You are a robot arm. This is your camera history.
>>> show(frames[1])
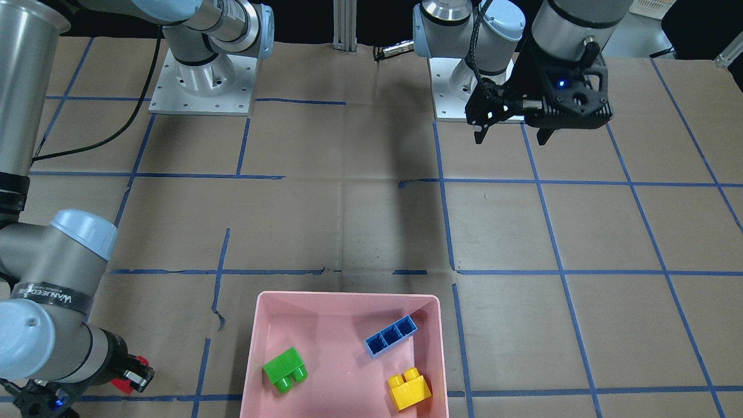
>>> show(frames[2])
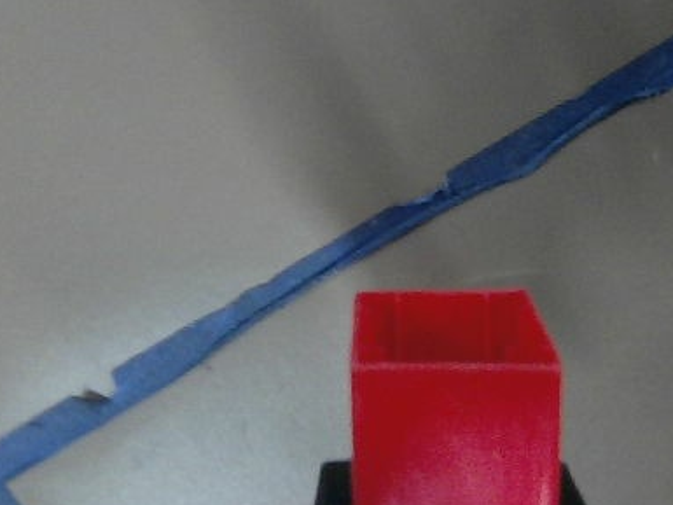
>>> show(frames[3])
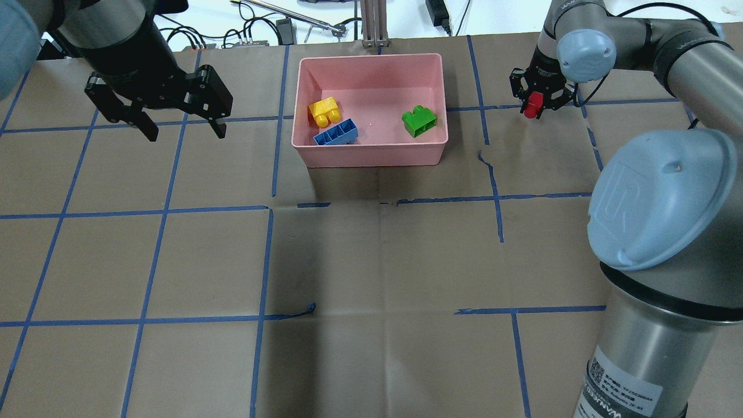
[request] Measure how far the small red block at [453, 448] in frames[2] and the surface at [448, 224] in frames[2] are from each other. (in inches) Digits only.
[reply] 2.8
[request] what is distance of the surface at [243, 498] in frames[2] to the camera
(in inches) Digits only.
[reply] 7.9
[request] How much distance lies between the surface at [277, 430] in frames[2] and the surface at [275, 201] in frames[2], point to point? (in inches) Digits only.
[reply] 2.2
